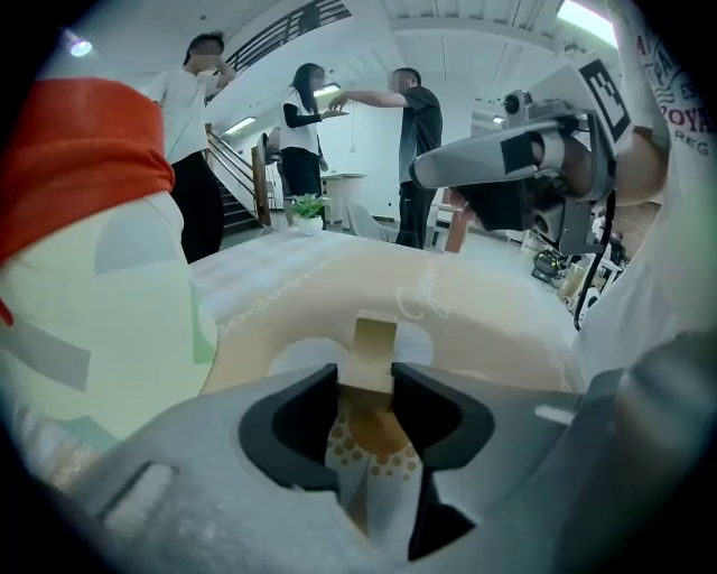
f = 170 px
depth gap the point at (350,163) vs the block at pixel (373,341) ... 260.2 cm
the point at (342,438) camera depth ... 7.9 cm
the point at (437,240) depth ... 251.0 cm
